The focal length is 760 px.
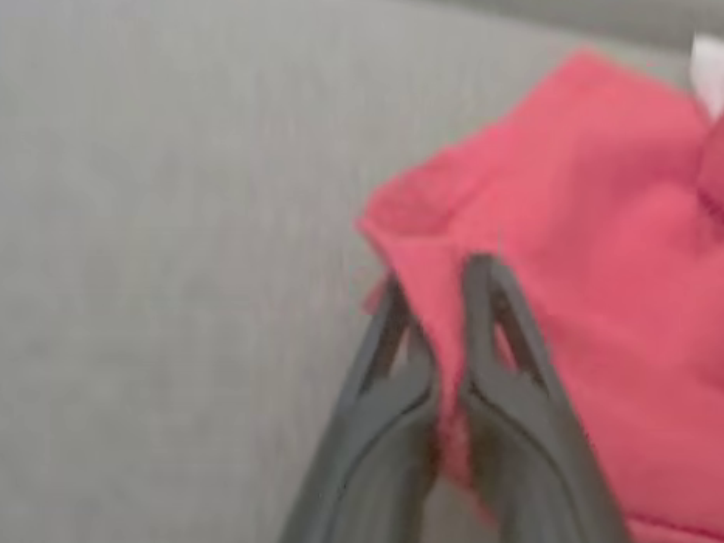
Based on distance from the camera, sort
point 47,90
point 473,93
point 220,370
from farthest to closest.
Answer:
point 473,93 > point 47,90 > point 220,370

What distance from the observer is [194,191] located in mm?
239

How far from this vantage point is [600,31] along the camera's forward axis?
0.525 meters

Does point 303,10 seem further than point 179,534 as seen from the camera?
Yes

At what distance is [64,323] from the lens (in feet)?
0.658

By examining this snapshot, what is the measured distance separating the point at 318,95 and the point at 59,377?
0.475 feet

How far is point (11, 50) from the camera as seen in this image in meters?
0.280

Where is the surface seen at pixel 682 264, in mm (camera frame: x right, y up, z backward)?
(95, 2, -218)

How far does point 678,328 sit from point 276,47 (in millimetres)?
195

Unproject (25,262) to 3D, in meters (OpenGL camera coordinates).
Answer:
(-0.089, 0.003, -0.212)

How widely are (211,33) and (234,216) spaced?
0.112m

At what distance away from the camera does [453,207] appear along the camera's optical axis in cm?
22.5

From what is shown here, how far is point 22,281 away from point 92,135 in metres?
0.063

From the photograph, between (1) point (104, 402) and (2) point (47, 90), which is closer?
(1) point (104, 402)

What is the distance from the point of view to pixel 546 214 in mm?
219

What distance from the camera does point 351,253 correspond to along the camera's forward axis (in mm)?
230

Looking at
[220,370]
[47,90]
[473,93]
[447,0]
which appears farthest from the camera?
[447,0]

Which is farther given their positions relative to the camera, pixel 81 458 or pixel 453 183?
pixel 453 183

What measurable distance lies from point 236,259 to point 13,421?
0.228 ft

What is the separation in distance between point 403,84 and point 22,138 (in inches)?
5.49

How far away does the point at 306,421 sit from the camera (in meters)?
0.190

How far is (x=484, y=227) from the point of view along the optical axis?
0.216 meters

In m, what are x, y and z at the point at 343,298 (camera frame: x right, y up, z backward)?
(-0.005, -0.007, -0.218)
